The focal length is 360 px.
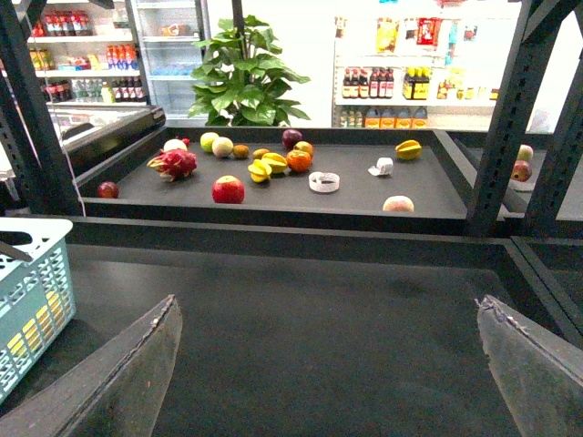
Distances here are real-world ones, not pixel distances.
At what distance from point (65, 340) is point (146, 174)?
85.9 cm

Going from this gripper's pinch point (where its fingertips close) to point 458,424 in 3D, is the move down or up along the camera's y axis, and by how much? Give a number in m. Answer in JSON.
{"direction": "down", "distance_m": 0.262}

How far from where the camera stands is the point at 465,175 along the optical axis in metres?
1.116

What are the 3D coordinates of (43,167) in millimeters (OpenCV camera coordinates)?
(-597, -132, 862)

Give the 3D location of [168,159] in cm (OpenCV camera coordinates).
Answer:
(-44.7, -22.7, 130.3)

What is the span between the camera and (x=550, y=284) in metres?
0.685

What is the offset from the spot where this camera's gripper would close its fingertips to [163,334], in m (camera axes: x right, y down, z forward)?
(-0.040, 0.005, -0.011)

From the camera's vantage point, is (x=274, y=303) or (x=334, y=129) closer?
(x=274, y=303)

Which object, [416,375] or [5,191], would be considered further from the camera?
[5,191]

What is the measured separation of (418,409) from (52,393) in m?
0.571

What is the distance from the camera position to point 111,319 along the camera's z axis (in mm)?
683

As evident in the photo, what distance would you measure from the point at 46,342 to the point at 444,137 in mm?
1430

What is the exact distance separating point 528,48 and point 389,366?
583mm

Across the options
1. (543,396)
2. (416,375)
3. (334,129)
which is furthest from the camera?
(334,129)

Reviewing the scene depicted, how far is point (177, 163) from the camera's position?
4.259 ft

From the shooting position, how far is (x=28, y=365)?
56.9 cm

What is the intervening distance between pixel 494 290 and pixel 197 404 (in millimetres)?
598

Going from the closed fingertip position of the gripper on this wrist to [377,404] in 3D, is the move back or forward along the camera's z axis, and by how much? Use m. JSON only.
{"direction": "forward", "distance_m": 0.435}

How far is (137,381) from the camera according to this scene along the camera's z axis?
0.253 feet

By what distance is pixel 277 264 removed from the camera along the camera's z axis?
0.827m

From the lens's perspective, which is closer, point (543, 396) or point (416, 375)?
point (543, 396)

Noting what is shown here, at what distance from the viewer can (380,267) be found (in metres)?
0.806

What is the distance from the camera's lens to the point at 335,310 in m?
0.701

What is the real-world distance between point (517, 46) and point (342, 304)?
0.553 m

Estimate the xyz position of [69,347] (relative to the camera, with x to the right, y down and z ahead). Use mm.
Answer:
(-387, 217, 625)

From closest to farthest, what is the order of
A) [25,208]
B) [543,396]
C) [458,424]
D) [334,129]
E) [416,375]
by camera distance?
[543,396]
[458,424]
[416,375]
[25,208]
[334,129]

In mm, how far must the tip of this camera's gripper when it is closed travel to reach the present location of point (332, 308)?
626
